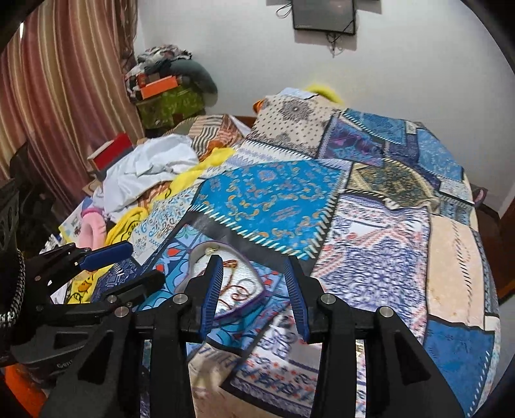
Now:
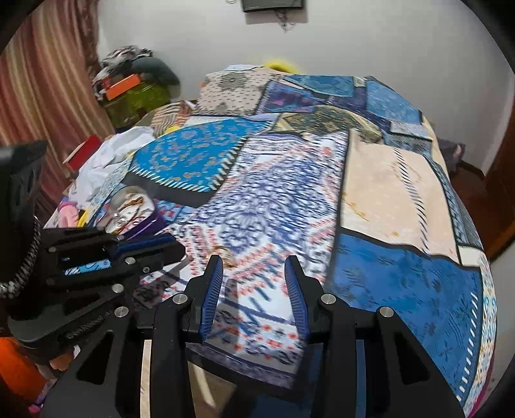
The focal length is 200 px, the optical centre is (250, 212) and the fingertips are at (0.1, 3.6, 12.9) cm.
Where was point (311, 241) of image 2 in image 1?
[413, 328]
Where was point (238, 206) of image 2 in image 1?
[364, 297]
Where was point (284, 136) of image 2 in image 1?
[371, 203]
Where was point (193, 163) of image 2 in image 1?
[283, 219]
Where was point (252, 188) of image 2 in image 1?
[374, 278]
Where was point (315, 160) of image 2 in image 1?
[413, 248]
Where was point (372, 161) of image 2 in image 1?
[441, 241]
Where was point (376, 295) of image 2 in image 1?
[441, 362]
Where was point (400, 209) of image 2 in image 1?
[458, 291]
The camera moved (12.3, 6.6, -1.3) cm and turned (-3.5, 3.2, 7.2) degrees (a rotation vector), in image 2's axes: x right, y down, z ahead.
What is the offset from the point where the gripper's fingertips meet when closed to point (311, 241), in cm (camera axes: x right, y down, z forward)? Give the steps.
In image 1: (413, 328)
Lens distortion: too large to triangulate
Depth ≈ 15.2 cm
Right of the camera ≈ 4.8 cm
Down from the camera ≈ 2.3 cm
Offset = (right, down, depth) − fingertips = (4.8, 2.3, 15.2) − (0.1, 3.6, 12.9) = (4.7, -1.3, 2.3) cm
Would closing now pinch that exact spot? no
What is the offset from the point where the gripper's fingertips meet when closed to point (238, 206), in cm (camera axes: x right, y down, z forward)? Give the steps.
In image 1: (364, 297)
Lens distortion: too large to triangulate
Depth ≈ 18.4 cm
Right of the camera = (x − centre x) × depth / focal length = (238 − 250) × 18.4 / 200 = -1.1 cm
Down from the camera = (y − centre y) × depth / focal length = (206 − 212) × 18.4 / 200 = -0.6 cm
Offset = (right, down, depth) − fingertips = (-1.1, -0.6, 18.4) − (0.1, 3.6, 12.9) = (-1.2, -4.2, 5.5) cm
Would closing now pinch that exact spot? no
